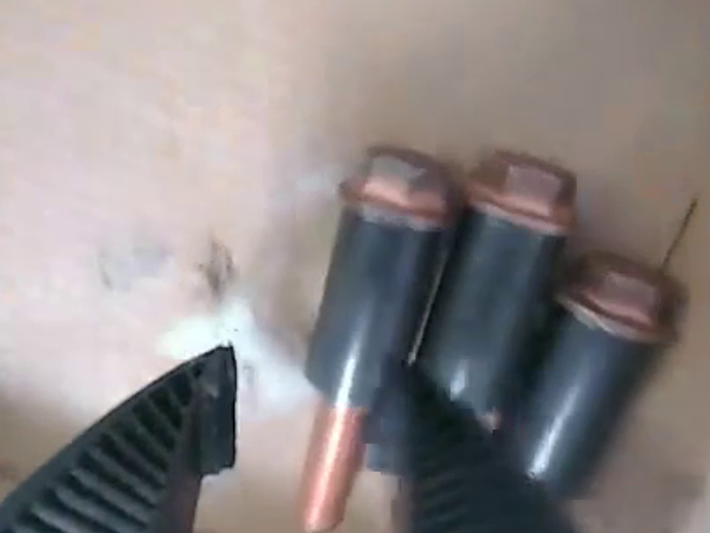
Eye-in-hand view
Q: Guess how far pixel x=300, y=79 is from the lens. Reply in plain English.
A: In this image, the depth of pixel x=300, y=79 is roughly 5.8 in.
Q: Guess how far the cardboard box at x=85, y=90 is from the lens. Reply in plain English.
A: In this image, the depth of the cardboard box at x=85, y=90 is roughly 5.8 in.
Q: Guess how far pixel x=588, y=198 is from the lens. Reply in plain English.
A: In this image, the depth of pixel x=588, y=198 is roughly 5.8 in.
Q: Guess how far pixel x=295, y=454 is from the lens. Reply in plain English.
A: In this image, the depth of pixel x=295, y=454 is roughly 6.4 in.
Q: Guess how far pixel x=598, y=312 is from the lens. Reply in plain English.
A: In this image, the depth of pixel x=598, y=312 is roughly 5.3 in.
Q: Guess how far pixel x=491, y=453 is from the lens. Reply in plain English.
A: In this image, the depth of pixel x=491, y=453 is roughly 4.2 in.
